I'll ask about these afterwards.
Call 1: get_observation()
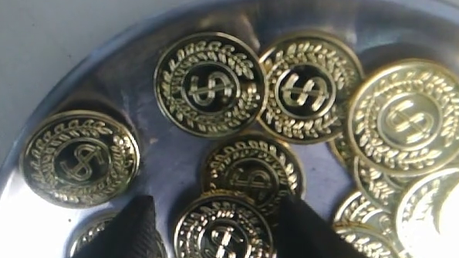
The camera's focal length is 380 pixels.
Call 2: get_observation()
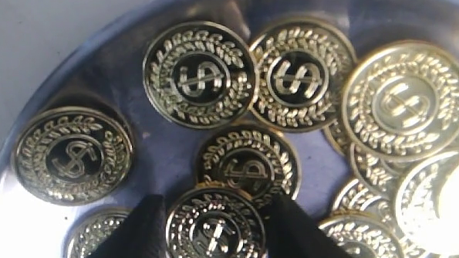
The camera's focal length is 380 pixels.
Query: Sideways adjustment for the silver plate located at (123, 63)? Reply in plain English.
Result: The side-to-side move that centers the gripper on the silver plate located at (123, 63) is 1.1 inches to the left.
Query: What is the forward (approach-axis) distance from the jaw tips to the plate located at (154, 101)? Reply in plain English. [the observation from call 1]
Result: Depth-wise, along the approach, the plate located at (154, 101) lies in front of the fingers by 0.4 inches.
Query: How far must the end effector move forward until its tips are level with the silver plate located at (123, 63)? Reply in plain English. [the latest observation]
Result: In the gripper's forward direction, the gap from the tips to the silver plate located at (123, 63) measures 0.3 inches.
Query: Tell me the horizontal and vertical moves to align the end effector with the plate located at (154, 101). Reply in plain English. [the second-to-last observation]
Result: Lining the jaws up with the plate located at (154, 101) requires a translation of 0.8 inches to the left and 1.5 inches up.
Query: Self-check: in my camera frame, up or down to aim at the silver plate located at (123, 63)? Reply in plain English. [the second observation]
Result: To point straight at the silver plate located at (123, 63), the robot's hand shifts in its camera picture up.
